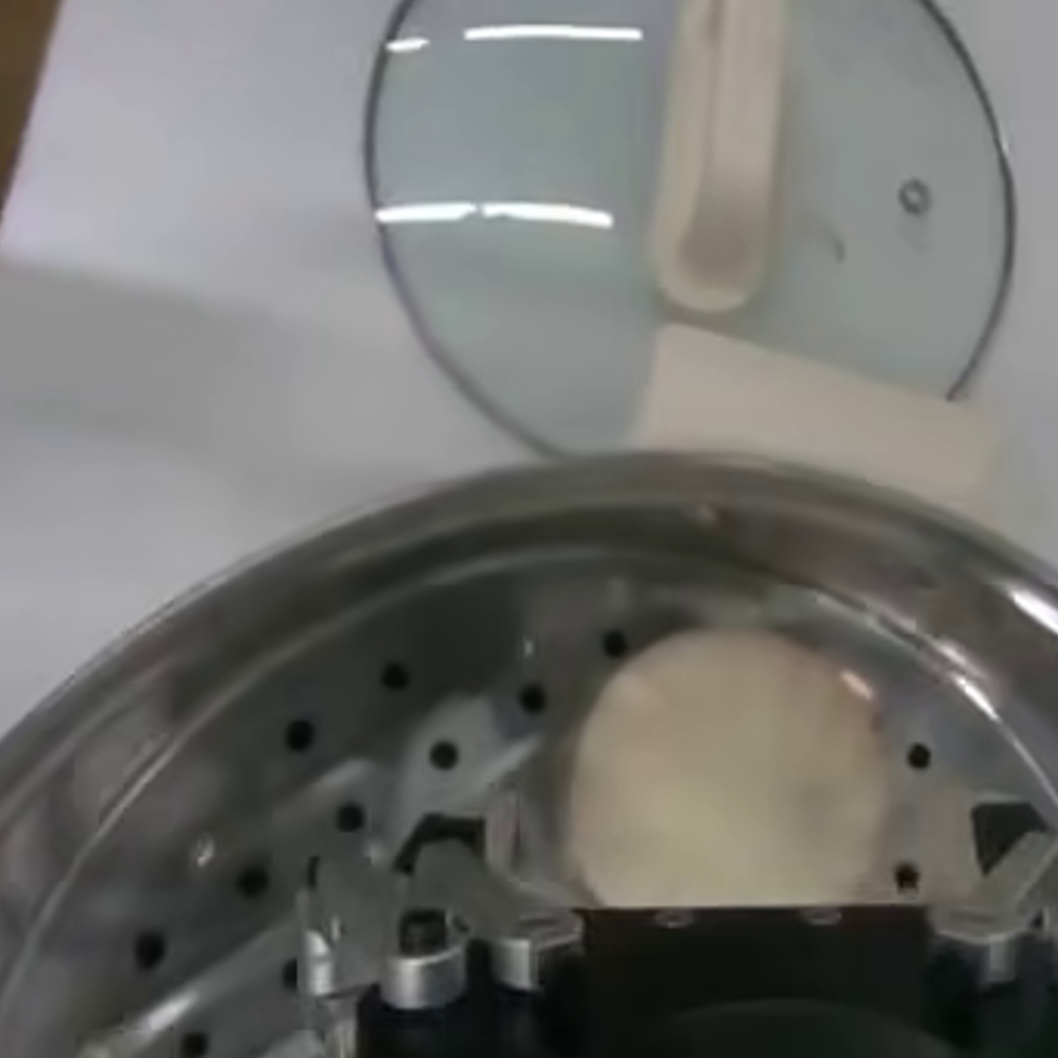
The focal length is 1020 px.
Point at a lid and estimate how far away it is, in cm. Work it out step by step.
Pixel: (521, 78)
Opposite edges: (378, 221), (1013, 221)
Size in the image = 1013 - 378 = 635 px
Actual size ≈ 28.0 cm
Depth = focal length * actual size / size in the image = 1020 * 28.0 / 635 = 45.0 cm
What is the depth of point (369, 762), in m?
0.237
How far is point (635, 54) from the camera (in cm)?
44.3
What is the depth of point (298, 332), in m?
0.398
